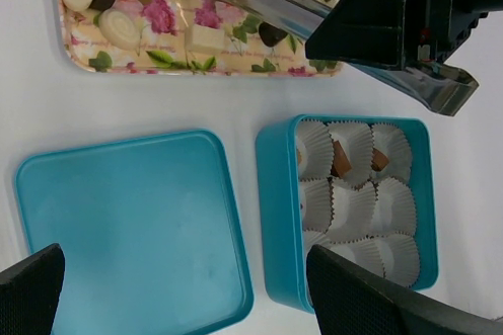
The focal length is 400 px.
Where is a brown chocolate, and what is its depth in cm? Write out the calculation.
Pixel: (342, 166)
Endpoints: (340, 177), (342, 149)
Span in the image = √((342 − 340)² + (177 − 149)²) = 28 px
True span ≈ 3.1 cm
Depth = focal length × true span ÷ span in the image = 400 × 3.1 ÷ 28 = 44.3 cm
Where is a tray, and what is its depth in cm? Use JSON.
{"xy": [139, 212], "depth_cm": 35.2}
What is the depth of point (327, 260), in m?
0.131
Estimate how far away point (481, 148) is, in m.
0.555
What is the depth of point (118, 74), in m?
0.347
